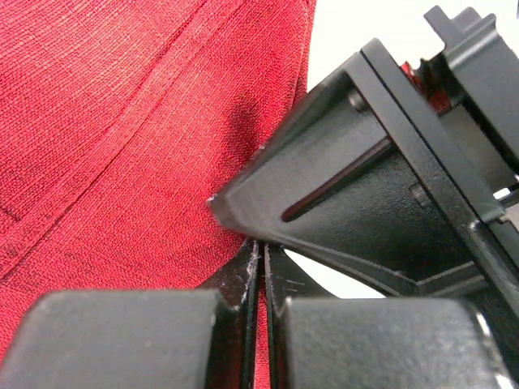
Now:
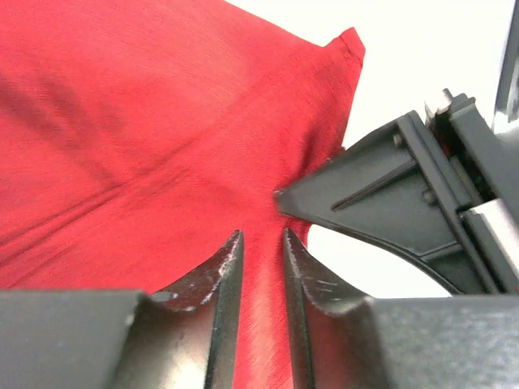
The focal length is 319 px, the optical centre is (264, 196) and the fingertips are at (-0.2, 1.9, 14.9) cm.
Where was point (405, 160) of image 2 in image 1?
[376, 136]
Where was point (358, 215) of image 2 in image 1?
[320, 225]
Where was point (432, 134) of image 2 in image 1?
[416, 87]
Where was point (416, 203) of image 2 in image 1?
[404, 203]
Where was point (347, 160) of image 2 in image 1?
[290, 142]
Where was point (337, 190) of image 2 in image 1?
[285, 189]
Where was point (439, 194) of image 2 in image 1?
[433, 188]
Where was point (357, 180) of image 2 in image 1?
[310, 172]
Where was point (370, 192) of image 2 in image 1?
[332, 190]
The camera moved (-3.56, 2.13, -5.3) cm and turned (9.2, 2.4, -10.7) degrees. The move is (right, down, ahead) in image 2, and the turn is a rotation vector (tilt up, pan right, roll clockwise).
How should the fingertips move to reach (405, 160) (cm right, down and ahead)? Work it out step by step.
Same point in image 1: (376, 136)
Lens distortion: small
With the camera's turn undone = (376, 136) rotated by (-9.2, -2.4, 10.7) degrees = (364, 208)
Shift in y = 208 − 160 = 48 px
Pixels from centre = 208 − 196 = 12 px
Depth = (focal length × move down − pixels from centre × move ahead) ÷ shift = (319 × 2.13 − 12 × (-5.3)) ÷ 48 = (679.47 − (-63.6)) ÷ 48 = 743.07 ÷ 48 = 15.5 cm
Right of the camera = (x − centre x) × depth ÷ focal length = (405 − 264) × 15.5 ÷ 319 = 6.9 cm
Down from the camera = (y − centre y) × depth ÷ focal length = (160 − 196) × 15.5 ÷ 319 = -1.7 cm
From the fingertips = (right, down, depth) − fingertips = (6.9, -1.7, 15.5) − (-0.2, 1.9, 14.9) = (7.1, -3.6, 0.6) cm
Would closing now pinch that exact spot? no
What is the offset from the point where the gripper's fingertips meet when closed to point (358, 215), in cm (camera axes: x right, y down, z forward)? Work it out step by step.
Same point in image 1: (320, 225)
Lens distortion: small
With the camera's turn undone = (320, 225) rotated by (-9.2, -2.4, 10.7) degrees = (297, 286)
Shift in y = 286 − 215 = 71 px
Pixels from centre = 286 − 196 = 90 px
Depth = (focal length × move down − pixels from centre × move ahead) ÷ shift = (319 × 2.13 − 90 × (-5.3)) ÷ 71 = (679.47 − (-477)) ÷ 71 = 1156.47 ÷ 71 = 16.3 cm
Right of the camera = (x − centre x) × depth ÷ focal length = (358 − 264) × 16.3 ÷ 319 = 4.8 cm
Down from the camera = (y − centre y) × depth ÷ focal length = (215 − 196) × 16.3 ÷ 319 = 1.0 cm
From the fingertips = (right, down, depth) − fingertips = (4.8, 1.0, 16.3) − (-0.2, 1.9, 14.9) = (5.0, -0.9, 1.4) cm
Would closing now pinch that exact spot? no
